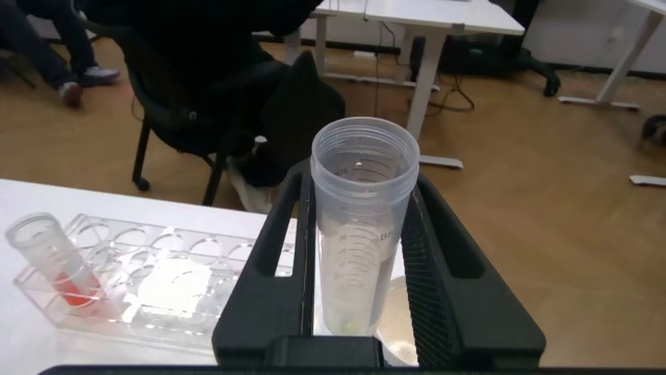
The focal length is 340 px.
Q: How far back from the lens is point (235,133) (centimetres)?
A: 99.0 centimetres.
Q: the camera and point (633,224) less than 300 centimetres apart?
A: Yep.
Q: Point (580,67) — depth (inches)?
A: 110.8 inches.
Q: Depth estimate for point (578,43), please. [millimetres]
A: 2698 millimetres.
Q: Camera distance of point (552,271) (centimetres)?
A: 126.3 centimetres.
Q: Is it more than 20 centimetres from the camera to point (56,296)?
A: Yep.
